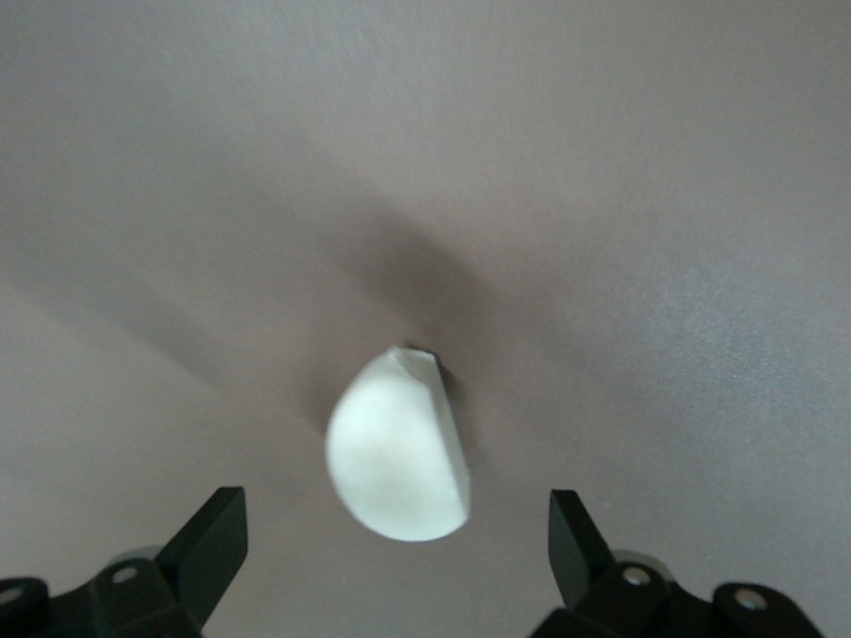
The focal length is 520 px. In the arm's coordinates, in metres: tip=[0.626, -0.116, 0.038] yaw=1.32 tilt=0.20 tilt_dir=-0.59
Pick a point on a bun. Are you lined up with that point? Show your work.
Bun: at (399, 445)
Spot straight below the gripper: (400, 505)
Error right in the picture ≈ 0.001 m
Error up in the picture ≈ 0.022 m
Picture right, in the arm's axes = (cos(yaw), sin(yaw)) = (cos(1.32), sin(1.32)) = (0.248, 0.969)
Picture up, in the arm's axes = (-sin(yaw), cos(yaw)) = (-0.969, 0.248)
Move = error right * picture right + error up * picture up = 0.001 * (0.248, 0.969) + 0.022 * (-0.969, 0.248) = (-0.021, 0.006) m
New position = tip + move = (0.626, -0.116) + (-0.021, 0.006) = (0.605, -0.110) m
Distance to move = sqrt((-0.021)^2 + 0.006^2) = 0.022 m
Lined up (within 0.02 m)? 0.022 >= 0.02, so no
